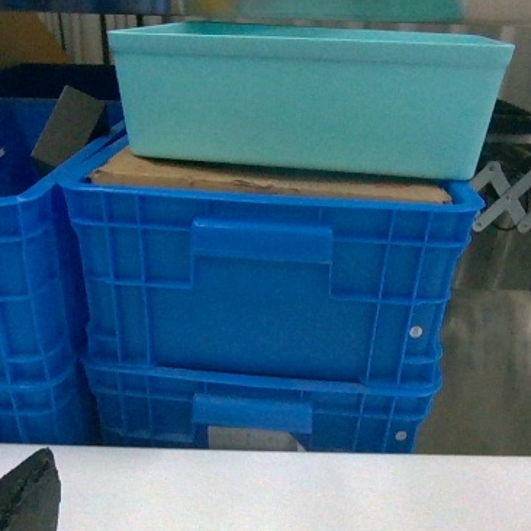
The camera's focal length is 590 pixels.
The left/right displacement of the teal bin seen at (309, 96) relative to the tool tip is 3.4 cm to the right.
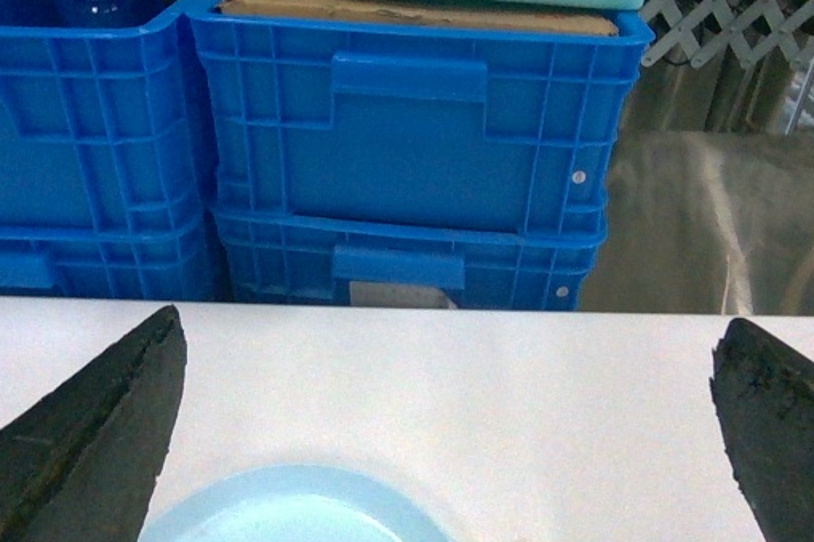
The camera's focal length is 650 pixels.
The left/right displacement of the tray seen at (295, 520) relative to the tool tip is 6.3 cm to the left.
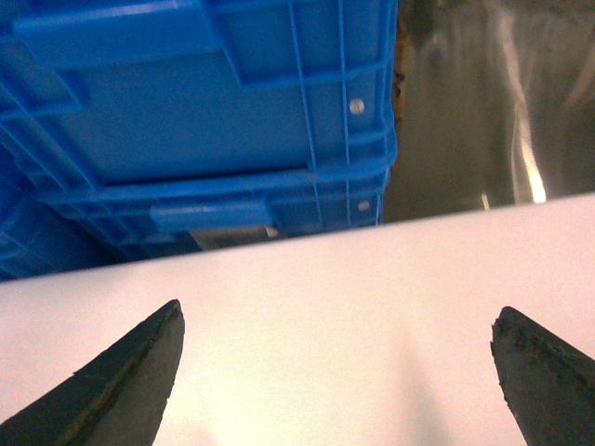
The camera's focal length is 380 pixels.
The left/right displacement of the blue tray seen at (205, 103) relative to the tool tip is 7.8 cm to the left.
